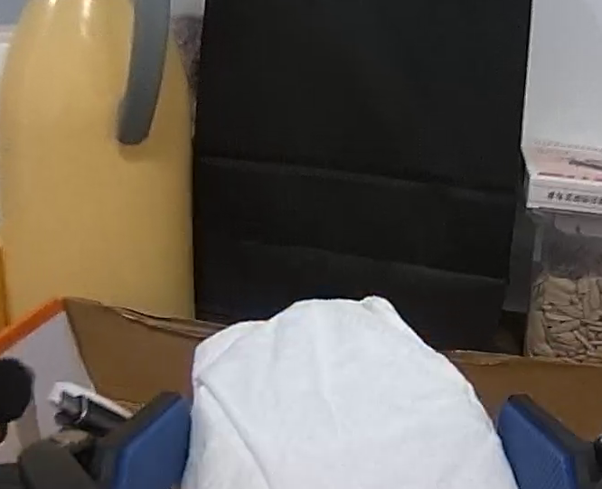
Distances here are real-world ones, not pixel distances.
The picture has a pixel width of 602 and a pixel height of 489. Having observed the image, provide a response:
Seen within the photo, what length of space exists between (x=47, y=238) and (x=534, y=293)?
33.8 cm

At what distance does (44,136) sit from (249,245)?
196mm

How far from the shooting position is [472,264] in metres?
0.476

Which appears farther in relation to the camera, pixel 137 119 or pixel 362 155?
pixel 362 155

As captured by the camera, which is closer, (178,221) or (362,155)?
(178,221)

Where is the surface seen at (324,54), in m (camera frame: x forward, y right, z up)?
(0.485, 0.017, 0.140)

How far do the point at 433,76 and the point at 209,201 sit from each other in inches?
8.04

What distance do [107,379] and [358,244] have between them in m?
0.213

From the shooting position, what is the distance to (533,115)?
1.793 ft

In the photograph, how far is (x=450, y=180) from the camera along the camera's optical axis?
468 millimetres

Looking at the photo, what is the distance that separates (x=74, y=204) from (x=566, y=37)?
1.349 ft

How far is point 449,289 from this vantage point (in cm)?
48.5

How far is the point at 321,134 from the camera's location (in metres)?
0.499

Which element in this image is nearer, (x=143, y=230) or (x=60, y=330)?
(x=60, y=330)

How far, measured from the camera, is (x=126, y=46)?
0.392 m

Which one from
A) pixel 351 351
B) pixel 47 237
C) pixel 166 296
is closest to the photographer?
pixel 351 351

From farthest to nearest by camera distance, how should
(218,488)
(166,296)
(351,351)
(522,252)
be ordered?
(522,252) > (166,296) > (351,351) > (218,488)

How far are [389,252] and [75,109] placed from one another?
246 millimetres

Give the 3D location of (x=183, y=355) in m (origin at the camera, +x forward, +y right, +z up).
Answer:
(0.375, -0.067, -0.063)

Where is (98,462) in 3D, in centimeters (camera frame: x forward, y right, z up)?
(10.1, -3.3, -3.5)

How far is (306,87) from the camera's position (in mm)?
495

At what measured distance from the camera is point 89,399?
0.240 metres

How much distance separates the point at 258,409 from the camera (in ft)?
0.453
